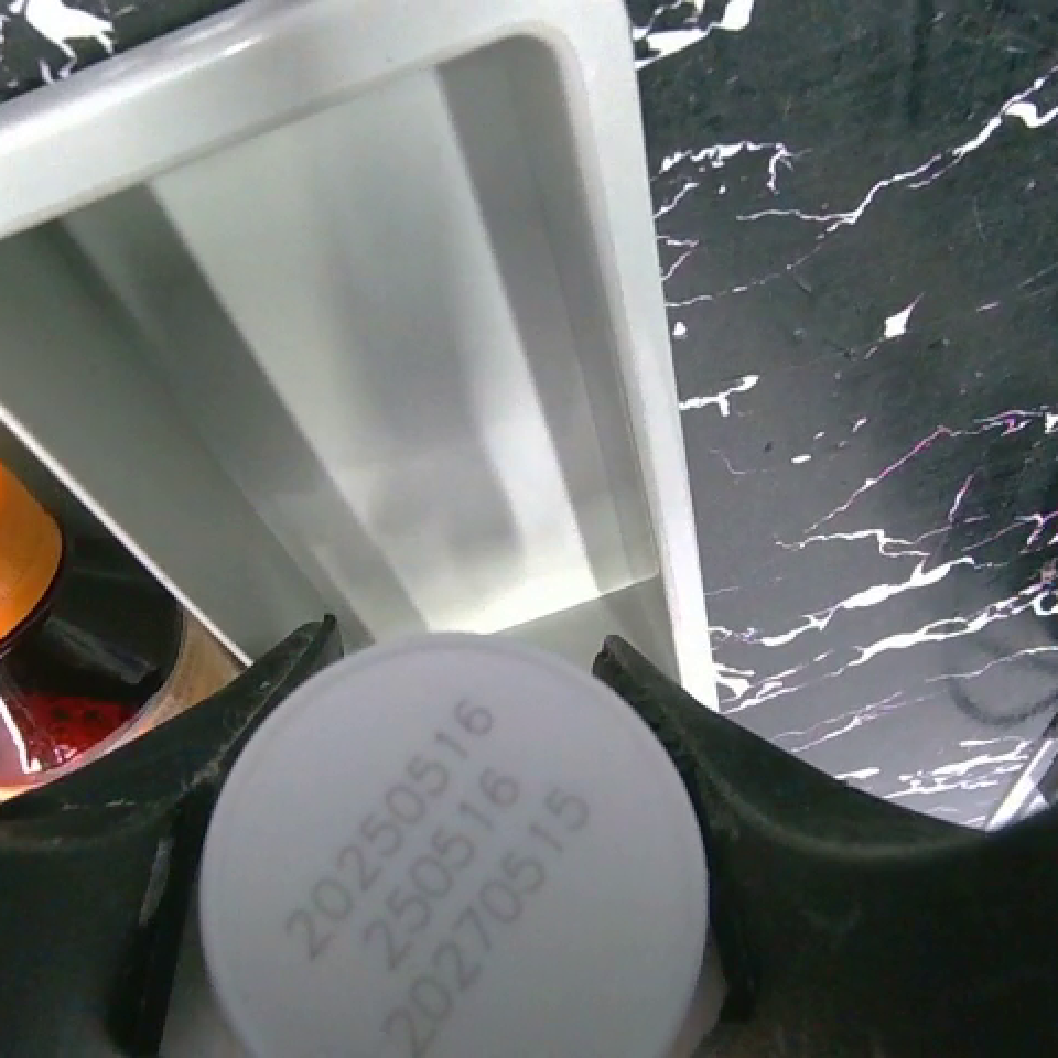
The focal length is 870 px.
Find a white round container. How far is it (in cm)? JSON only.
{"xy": [455, 865], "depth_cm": 6.8}
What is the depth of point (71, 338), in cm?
11.1
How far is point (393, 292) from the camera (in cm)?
13.0
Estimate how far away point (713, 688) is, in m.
0.176
